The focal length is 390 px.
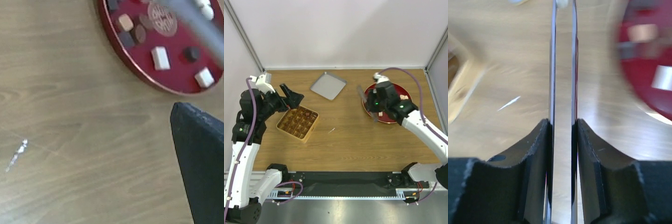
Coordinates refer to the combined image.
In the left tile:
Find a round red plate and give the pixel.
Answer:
(135, 55)

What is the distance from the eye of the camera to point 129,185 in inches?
22.67

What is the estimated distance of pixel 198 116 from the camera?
0.420 ft

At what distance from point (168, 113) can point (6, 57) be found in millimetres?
288

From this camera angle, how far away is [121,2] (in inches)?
25.52

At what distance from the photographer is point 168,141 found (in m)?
0.645

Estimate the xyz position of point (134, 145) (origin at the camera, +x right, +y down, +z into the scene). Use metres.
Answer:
(0.031, 0.047, 0.598)

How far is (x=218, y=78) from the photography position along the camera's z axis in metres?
0.732

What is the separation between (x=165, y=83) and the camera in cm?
66.3

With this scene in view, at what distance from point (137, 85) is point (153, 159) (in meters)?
0.115

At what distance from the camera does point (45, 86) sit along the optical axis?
0.526m

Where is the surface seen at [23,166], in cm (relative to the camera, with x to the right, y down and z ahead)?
(-10.9, 6.6, 48.1)

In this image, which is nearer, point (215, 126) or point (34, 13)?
point (215, 126)

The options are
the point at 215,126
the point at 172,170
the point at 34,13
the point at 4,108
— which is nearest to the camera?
the point at 215,126

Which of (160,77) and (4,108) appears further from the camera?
(160,77)

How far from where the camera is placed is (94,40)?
600 millimetres

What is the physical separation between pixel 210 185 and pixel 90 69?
47.3cm

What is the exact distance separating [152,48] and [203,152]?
55.7 centimetres
